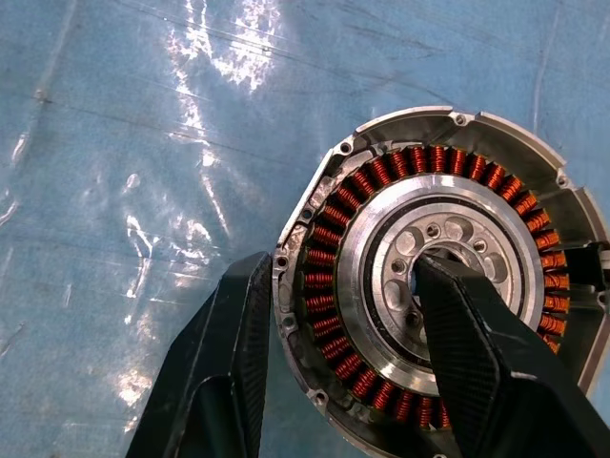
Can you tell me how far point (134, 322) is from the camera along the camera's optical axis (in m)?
0.110

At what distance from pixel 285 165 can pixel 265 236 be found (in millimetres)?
25

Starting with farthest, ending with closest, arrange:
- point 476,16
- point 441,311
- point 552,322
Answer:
point 476,16
point 552,322
point 441,311

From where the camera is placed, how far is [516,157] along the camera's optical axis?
111 millimetres

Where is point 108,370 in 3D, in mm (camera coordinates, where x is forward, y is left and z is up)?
(106, 55, -40)

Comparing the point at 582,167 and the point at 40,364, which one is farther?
the point at 582,167

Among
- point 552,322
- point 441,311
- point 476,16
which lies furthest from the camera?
point 476,16

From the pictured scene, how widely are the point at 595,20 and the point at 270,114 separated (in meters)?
0.175

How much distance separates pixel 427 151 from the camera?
10.7 centimetres

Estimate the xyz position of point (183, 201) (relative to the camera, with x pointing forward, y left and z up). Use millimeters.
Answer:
(118, 36, 9)

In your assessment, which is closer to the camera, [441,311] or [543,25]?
[441,311]

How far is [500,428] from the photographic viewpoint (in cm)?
6.3

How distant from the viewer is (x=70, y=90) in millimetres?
114

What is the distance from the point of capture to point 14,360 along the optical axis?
101 millimetres

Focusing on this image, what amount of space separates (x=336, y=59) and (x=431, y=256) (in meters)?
0.083

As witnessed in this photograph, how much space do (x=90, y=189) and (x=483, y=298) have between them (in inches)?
4.29

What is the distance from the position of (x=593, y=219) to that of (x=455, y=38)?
0.095 metres

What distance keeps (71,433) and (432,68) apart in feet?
0.574

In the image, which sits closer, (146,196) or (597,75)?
(146,196)

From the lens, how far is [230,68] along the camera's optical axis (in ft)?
0.418

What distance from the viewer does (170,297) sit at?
11.3 cm

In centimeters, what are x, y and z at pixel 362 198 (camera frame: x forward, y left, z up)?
(10.5, -1.8, 0.9)

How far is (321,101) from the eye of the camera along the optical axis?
0.444 ft
